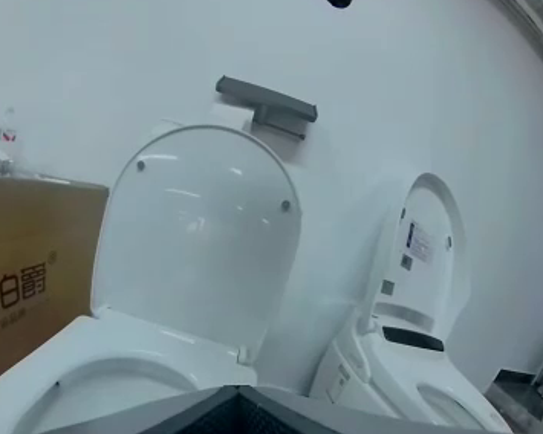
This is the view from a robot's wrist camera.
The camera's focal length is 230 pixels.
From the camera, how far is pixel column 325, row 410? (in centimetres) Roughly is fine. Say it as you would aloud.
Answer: seven centimetres
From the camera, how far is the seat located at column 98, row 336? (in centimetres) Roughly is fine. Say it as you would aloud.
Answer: twenty-nine centimetres
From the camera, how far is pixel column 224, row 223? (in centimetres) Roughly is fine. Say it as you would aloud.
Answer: forty centimetres
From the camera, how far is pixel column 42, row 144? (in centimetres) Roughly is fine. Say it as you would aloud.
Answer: sixty centimetres
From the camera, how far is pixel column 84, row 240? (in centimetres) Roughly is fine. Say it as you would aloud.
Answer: fifty-four centimetres
